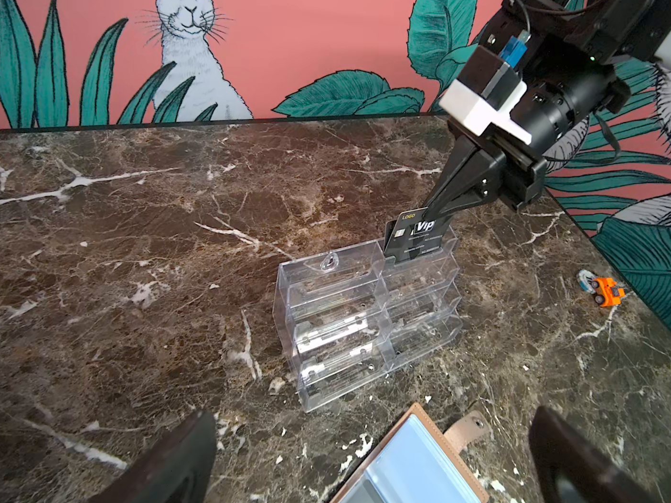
In the actual world, point (x=300, y=10) is how far from point (x=385, y=174)? Use meters. Roughly is fine.
0.26 m
Work out how far point (x=168, y=183) is from the camera's viewpoint. Use meters. Roughly is fine.
0.43 m
Range to point (x=91, y=360)? Use meters. Roughly is fine.
0.31 m
